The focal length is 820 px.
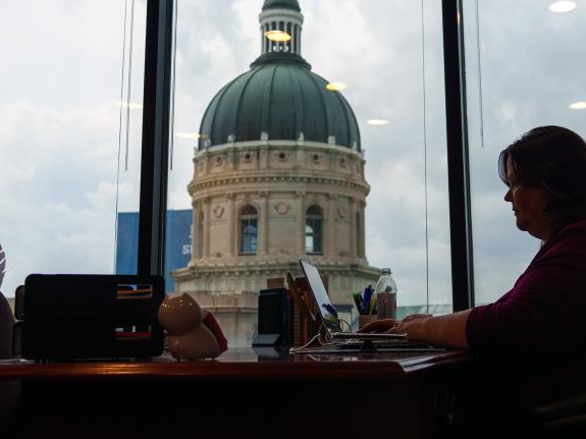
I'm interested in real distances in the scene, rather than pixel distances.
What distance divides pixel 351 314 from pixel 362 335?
5.11ft

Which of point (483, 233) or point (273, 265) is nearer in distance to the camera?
point (483, 233)

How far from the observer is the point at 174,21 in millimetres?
4143

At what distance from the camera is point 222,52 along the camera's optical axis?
14.1 feet

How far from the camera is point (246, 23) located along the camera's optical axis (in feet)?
14.3

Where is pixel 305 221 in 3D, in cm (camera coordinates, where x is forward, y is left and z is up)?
(549, -8, -1)

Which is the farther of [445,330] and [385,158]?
[385,158]

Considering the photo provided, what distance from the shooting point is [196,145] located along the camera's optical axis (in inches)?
162

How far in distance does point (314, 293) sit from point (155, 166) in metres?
1.82

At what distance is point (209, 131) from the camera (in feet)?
14.4

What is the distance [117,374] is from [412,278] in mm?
2514

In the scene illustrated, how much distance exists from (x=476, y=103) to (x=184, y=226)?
1.55 meters

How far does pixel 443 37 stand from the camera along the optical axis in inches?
141

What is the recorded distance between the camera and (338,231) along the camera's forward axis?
14.5ft

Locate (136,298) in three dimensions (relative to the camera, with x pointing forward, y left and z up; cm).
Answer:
(165, 31, -16)

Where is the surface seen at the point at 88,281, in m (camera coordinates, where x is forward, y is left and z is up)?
(1.63, 0.39, -0.12)

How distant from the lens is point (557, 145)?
1871 millimetres

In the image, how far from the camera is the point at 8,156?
4397 millimetres

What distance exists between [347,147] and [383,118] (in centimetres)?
41

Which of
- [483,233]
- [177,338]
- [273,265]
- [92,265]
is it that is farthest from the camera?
[273,265]

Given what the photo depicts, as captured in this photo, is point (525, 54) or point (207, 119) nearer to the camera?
point (525, 54)

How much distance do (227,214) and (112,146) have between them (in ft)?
5.29

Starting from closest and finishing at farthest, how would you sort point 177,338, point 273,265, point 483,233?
point 177,338, point 483,233, point 273,265
